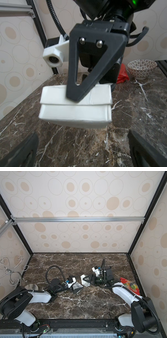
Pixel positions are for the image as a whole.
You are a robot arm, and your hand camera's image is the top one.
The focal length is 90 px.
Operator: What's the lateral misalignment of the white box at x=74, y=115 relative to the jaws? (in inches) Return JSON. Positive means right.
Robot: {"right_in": -0.3}
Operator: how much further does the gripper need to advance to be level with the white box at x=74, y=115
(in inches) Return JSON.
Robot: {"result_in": 0.3}
